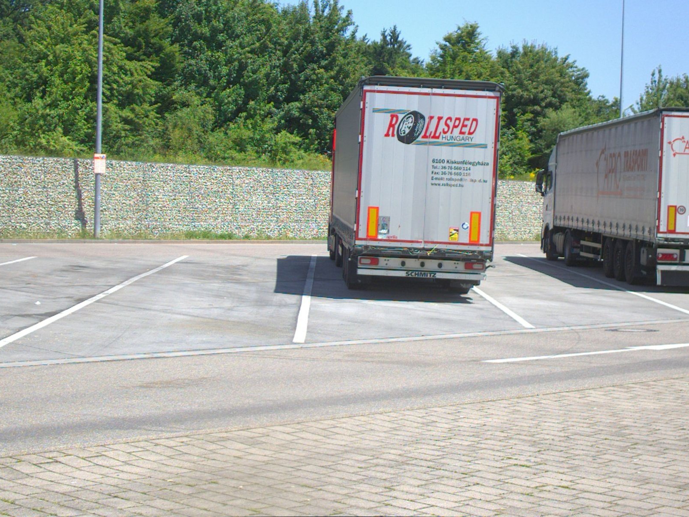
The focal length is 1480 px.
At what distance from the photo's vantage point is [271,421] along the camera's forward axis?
11.1 meters

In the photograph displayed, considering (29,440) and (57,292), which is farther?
(57,292)

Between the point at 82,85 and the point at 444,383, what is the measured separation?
38.8m

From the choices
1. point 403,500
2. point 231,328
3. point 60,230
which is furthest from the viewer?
point 60,230

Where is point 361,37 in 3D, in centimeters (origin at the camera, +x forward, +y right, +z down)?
(6319, 71, -939)

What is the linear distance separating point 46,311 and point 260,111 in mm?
36190

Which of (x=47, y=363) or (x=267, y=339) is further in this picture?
(x=267, y=339)

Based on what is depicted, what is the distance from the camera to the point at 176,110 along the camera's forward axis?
55.8 m

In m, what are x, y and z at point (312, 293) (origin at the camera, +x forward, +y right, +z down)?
(27.75, -0.60, 0.65)

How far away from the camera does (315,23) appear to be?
198 feet

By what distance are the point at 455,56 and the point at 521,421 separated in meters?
61.2

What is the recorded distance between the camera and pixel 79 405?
12.1 meters

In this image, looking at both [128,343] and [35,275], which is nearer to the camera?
[128,343]

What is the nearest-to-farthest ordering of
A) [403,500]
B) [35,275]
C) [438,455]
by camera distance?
[403,500] → [438,455] → [35,275]

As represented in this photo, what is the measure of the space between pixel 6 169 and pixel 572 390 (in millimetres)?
35332

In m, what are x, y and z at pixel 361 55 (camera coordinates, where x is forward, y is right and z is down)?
(62.71, 0.73, -8.58)

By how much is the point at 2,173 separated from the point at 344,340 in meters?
28.7

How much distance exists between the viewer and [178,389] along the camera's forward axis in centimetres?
1338

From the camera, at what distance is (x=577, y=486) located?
8144mm

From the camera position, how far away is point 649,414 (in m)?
11.1

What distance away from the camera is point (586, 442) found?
9.68 m

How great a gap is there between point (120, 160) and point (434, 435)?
129 ft

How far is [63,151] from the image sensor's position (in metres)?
50.1
